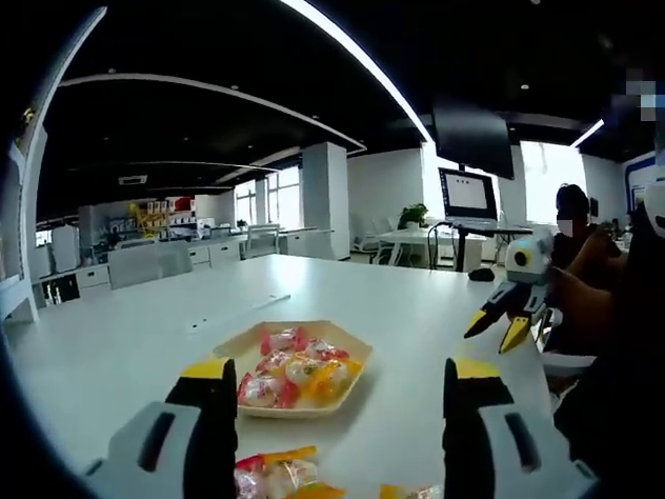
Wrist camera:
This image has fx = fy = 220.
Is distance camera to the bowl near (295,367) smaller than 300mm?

yes

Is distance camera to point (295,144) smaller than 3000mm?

no

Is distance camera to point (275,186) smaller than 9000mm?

yes

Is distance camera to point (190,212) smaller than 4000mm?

no

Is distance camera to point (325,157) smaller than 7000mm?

yes

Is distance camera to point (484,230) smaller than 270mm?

no

